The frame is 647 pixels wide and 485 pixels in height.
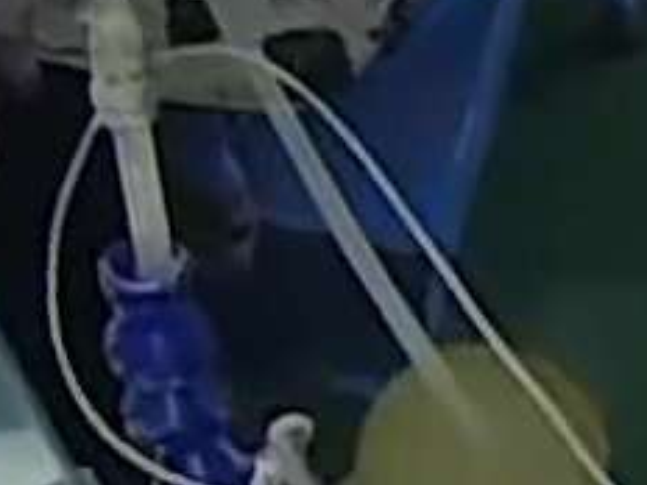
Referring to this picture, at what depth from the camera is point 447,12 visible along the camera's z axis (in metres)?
0.969

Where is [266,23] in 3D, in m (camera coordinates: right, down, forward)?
(-0.025, -0.098, 0.957)

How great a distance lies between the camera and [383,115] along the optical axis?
1.001 m

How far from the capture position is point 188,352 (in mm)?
507

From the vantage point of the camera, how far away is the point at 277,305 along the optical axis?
4.049 ft

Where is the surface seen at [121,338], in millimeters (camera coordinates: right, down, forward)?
(-47, 22, 500)

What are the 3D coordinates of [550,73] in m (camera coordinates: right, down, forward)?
(0.168, -0.125, 1.573)

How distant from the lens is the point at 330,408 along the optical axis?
50.84 inches

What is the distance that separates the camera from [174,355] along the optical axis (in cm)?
50.4

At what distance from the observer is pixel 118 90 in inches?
18.97

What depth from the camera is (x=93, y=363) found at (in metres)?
0.525

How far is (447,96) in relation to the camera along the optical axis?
1.006m
